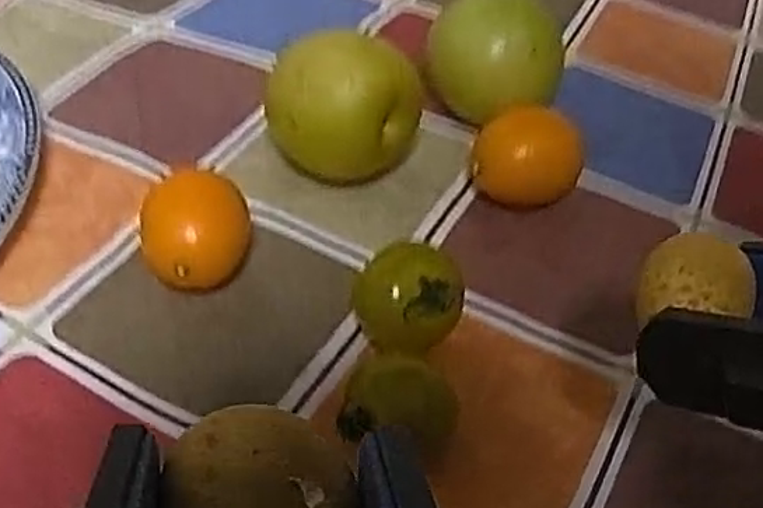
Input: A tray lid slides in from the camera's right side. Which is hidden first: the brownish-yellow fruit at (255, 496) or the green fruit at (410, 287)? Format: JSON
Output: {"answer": "the green fruit"}
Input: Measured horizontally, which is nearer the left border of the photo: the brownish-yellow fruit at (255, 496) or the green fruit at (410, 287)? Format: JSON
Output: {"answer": "the brownish-yellow fruit"}
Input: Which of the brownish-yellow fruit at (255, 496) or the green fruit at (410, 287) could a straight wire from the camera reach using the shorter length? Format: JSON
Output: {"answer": "the brownish-yellow fruit"}
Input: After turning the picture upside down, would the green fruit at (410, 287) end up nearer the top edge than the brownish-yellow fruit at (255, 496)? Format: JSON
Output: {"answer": "no"}
